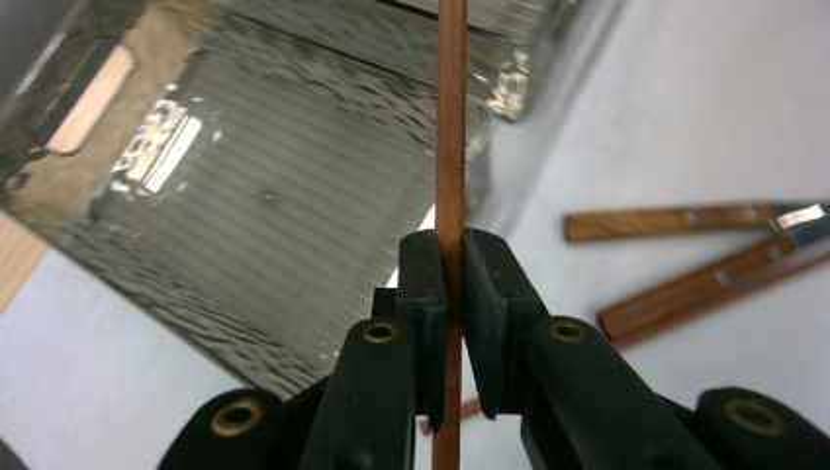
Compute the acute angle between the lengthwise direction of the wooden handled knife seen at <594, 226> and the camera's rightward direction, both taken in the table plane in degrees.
2
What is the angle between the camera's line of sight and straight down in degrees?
18
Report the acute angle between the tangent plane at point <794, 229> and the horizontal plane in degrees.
15
